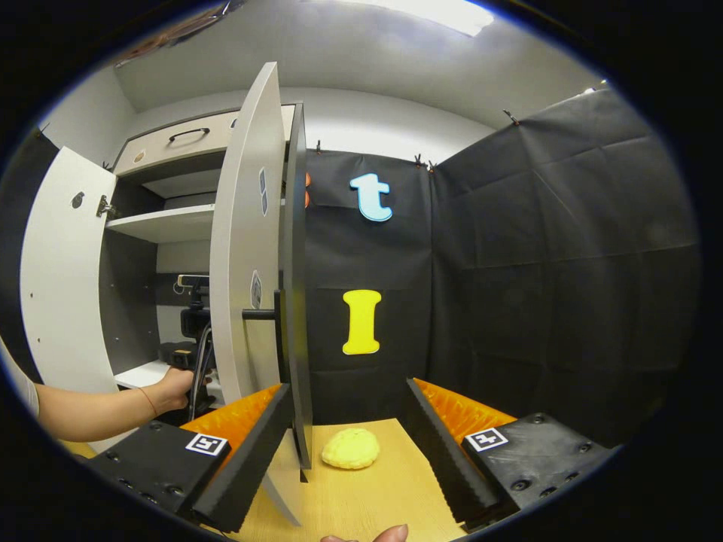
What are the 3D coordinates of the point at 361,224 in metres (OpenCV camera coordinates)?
(0.004, -0.235, 1.065)

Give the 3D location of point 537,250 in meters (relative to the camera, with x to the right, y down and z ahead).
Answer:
(0.587, -0.081, 0.648)

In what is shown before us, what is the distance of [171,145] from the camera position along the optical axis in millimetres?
357

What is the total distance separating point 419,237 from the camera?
1134mm

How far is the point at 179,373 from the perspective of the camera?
0.306 m

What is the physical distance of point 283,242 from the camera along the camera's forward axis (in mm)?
379

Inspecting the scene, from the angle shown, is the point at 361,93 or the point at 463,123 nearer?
the point at 361,93

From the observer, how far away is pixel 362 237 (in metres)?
1.060

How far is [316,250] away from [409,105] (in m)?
1.817

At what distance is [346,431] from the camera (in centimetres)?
57.4

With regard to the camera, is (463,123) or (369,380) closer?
(369,380)

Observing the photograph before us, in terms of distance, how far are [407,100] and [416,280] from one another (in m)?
1.965

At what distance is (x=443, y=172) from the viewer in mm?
1100

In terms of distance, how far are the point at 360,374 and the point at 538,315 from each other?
0.784 m

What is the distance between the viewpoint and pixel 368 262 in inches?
41.57

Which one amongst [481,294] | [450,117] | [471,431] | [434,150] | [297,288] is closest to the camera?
[471,431]

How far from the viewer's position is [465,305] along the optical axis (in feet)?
3.056

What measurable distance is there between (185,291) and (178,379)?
1.396ft

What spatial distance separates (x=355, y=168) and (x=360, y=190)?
6.13 inches

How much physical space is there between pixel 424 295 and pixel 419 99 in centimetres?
232.2

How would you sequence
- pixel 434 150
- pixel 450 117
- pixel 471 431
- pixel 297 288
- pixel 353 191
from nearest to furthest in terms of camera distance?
pixel 471 431
pixel 297 288
pixel 353 191
pixel 434 150
pixel 450 117

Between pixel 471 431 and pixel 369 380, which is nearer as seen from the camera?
pixel 471 431

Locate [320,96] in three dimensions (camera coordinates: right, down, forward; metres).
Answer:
(-0.284, -1.567, 1.418)
